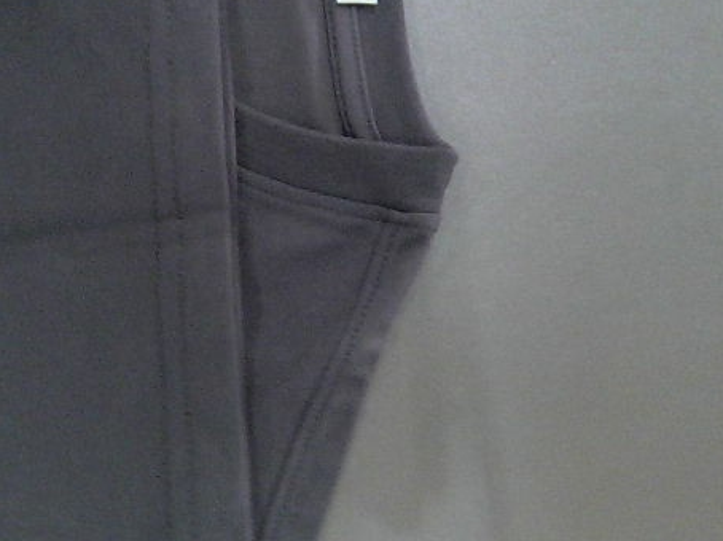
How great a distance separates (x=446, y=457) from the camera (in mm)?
210

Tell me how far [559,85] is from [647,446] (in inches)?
4.17

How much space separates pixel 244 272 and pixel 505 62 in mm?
98

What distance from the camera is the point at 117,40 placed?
8.56 inches

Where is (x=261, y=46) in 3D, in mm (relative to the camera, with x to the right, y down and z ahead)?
(-29, -66, 214)

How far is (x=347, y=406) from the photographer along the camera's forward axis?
208 mm

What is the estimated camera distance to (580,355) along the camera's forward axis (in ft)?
0.703

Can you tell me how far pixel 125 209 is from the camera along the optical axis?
0.213m

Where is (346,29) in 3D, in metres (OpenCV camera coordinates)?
(-0.004, -0.071, 0.214)

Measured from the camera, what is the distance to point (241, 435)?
20.6cm

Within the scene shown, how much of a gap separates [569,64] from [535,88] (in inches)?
0.48

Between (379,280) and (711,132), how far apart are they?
0.105 metres

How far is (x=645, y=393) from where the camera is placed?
0.215m

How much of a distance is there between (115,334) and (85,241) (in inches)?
1.17

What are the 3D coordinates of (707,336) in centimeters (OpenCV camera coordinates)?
(9.8, 1.9, 21.7)

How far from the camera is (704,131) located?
221mm

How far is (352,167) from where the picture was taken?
8.25 inches

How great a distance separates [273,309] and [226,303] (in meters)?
0.013
